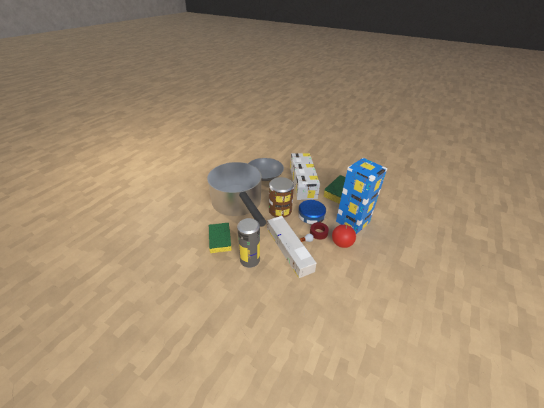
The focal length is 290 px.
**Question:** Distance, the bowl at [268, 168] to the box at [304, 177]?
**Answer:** Around 197 mm.

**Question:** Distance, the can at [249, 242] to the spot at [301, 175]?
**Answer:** Around 376 mm.

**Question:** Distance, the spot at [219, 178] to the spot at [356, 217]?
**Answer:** Around 466 mm.

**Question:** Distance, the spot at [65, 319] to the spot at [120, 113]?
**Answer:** Around 1167 mm.

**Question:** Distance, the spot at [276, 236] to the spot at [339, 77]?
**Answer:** Around 1672 mm.

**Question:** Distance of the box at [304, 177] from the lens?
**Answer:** Around 963 mm.

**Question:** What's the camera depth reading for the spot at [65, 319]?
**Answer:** Around 636 mm.

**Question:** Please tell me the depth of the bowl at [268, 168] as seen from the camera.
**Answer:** Around 1109 mm.

